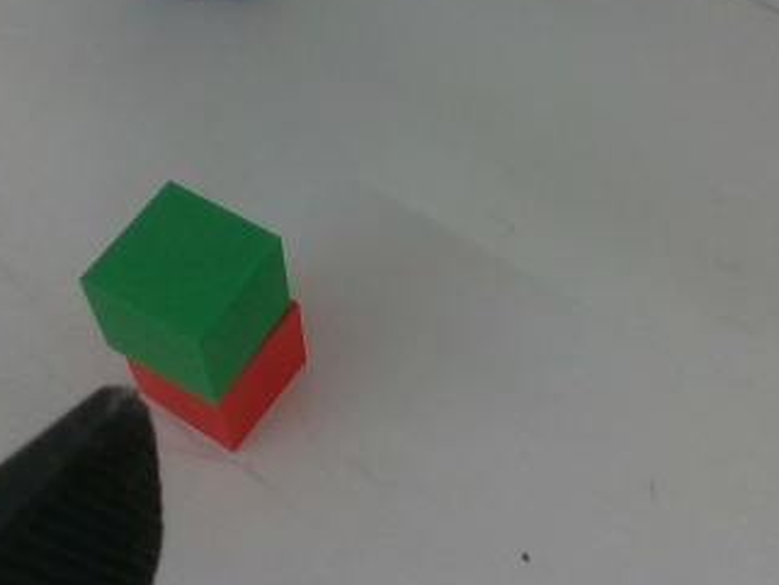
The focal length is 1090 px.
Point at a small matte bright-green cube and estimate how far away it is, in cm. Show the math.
Position in the image: (185, 290)
Opposite edges: (120, 235), (261, 342)
Size in the image = √((261 − 120)² + (342 − 235)²) = 177 px
Physical size ≈ 6.7 cm
Depth = focal length × physical size / size in the image = 1090 × 6.7 / 177 = 41.3 cm
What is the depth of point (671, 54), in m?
0.596
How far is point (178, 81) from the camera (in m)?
0.568
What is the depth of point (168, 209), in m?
0.403
